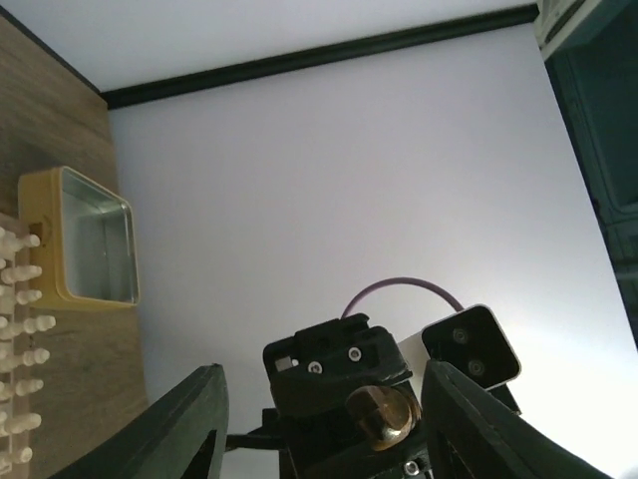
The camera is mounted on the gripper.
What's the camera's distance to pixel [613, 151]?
234.4cm
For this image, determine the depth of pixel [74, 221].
60.5cm
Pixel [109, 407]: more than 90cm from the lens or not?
No
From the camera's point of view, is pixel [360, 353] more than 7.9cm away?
Yes
